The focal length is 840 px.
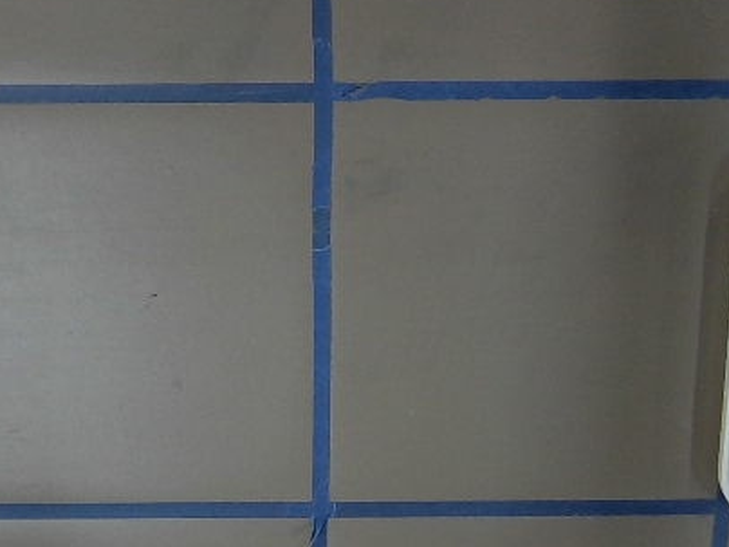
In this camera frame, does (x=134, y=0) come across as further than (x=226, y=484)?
No

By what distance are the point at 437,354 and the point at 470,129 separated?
0.414 ft

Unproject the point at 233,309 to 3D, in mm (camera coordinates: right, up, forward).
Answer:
(-73, -20, 466)

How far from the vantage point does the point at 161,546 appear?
1.606ft

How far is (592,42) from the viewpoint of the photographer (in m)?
0.452

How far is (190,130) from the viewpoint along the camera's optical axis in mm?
446

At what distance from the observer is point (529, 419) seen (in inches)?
19.30

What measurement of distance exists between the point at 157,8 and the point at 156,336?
0.580ft

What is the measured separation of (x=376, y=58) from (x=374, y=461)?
226 millimetres

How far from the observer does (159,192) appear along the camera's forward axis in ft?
1.478

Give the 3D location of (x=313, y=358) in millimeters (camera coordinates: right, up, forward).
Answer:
(-29, -48, 474)

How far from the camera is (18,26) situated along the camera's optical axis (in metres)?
0.429

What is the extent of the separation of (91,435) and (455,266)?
0.230 meters

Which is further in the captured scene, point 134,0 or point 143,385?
point 143,385

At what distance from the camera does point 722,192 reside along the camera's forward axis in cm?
47.3

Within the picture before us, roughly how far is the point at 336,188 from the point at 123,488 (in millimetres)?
214

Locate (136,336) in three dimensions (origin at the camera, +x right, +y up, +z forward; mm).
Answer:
(-128, -36, 465)

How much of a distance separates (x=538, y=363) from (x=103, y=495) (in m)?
0.264

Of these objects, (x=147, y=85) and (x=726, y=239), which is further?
(x=726, y=239)

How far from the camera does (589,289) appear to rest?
47.8 cm

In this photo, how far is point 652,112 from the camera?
18.18 inches
